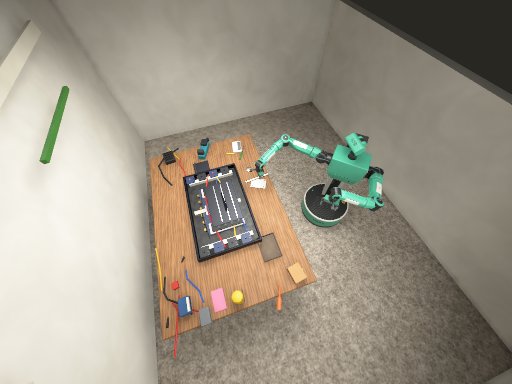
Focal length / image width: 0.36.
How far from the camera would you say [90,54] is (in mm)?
2451

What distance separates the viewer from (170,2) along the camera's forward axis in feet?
7.573

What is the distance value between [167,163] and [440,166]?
303.2 centimetres

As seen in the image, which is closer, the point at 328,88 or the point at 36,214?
the point at 36,214

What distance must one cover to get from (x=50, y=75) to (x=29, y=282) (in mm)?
1711

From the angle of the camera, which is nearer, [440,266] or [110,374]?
[110,374]

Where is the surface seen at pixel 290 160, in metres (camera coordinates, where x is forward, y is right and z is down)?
(3.347, 0.580, -0.530)

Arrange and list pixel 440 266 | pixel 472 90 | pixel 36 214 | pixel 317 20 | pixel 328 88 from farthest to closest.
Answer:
pixel 328 88, pixel 317 20, pixel 440 266, pixel 472 90, pixel 36 214

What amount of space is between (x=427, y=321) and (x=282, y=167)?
8.359 feet

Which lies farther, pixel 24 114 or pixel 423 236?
pixel 423 236

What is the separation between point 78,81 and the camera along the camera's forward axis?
6.916 ft

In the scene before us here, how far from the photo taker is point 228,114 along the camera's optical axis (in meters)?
3.777

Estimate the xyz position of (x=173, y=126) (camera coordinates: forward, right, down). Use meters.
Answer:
(3.610, -1.497, -1.189)

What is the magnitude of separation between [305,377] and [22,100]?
3.244 m

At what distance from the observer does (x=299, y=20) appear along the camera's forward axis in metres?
2.883

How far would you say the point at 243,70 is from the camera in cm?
320.3

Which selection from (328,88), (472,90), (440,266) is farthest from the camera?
(328,88)

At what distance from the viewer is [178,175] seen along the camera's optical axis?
2298 mm

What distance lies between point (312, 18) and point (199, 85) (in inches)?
76.43

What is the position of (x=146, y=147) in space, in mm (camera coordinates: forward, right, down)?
(3578, -1970, -800)

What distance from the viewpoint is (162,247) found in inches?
73.35

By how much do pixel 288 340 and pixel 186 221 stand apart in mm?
1631

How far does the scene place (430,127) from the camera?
83.15 inches
